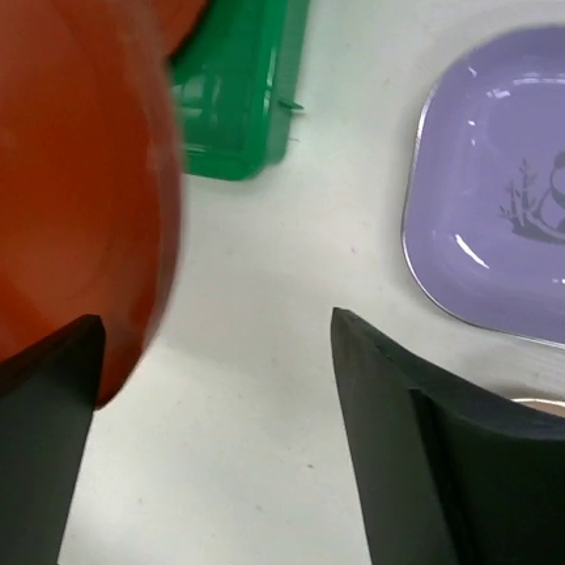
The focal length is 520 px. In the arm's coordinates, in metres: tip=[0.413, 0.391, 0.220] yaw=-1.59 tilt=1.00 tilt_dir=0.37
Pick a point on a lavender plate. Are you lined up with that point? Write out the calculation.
Lavender plate: at (534, 186)
Going straight down, the gripper lands at: (389, 290)
Error right in the image ≈ 0.077 m
Error up in the image ≈ 0.054 m
Image right, in the arm's axes = (cos(yaw), sin(yaw)) = (cos(-1.59), sin(-1.59)) = (-0.019, -1.000)
Image up, in the arm's axes = (-sin(yaw), cos(yaw)) = (1.000, -0.019)
Move = error right · image right + error up · image up = 0.077 · (-0.019, -1.000) + 0.054 · (1.000, -0.019) = (0.053, -0.078) m
Target = tip + move = (0.413, 0.391) + (0.053, -0.078) = (0.466, 0.313) m
Distance to move = √(0.053² + (-0.078)²) = 0.094 m
Lined up (within 0.02 m)? 0.094 ≥ 0.02, so no
